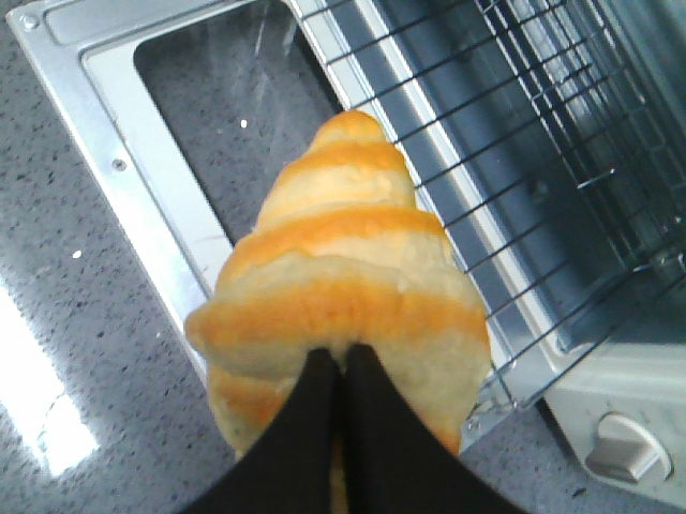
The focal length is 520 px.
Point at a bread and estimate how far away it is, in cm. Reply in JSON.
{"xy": [343, 269], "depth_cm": 11.3}
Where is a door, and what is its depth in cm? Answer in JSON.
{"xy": [118, 160], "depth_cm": 24.2}
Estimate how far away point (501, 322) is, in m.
0.296
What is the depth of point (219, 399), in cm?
12.6
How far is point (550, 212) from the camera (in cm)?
32.6
